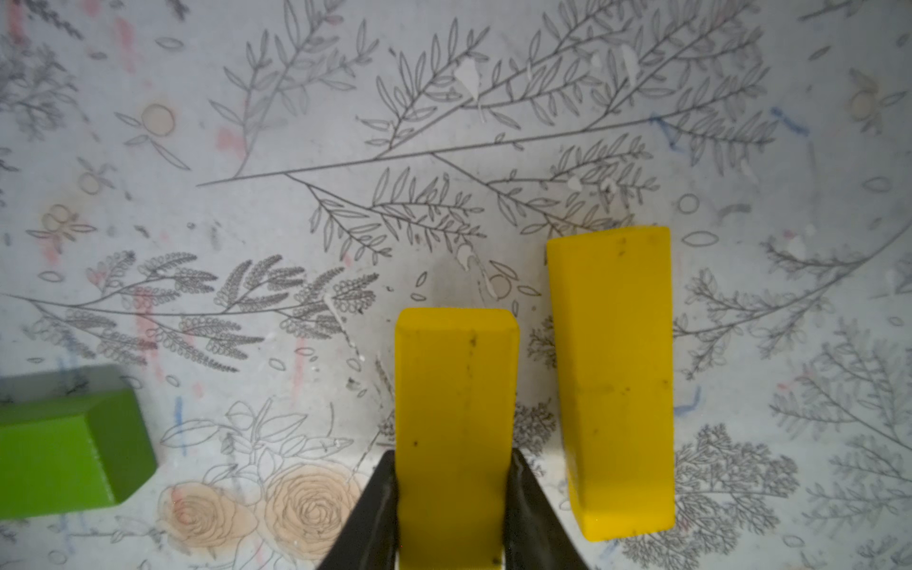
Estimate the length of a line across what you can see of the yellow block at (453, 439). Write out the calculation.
True size ≈ 2.9 cm
Edges: (396, 439), (511, 439)
Size in pixels = 511 − 396 = 115 px
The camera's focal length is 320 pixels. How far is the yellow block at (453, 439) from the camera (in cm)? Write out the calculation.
Depth = focal length × true size / size in pixels = 320 × 2.9 / 115 = 8.1 cm
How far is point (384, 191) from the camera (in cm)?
9.5
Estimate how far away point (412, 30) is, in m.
0.09
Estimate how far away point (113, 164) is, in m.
0.09
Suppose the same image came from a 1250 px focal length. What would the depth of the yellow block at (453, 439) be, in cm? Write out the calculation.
Depth = focal length × true size / size in pixels = 1250 × 2.9 / 115 = 31.5 cm
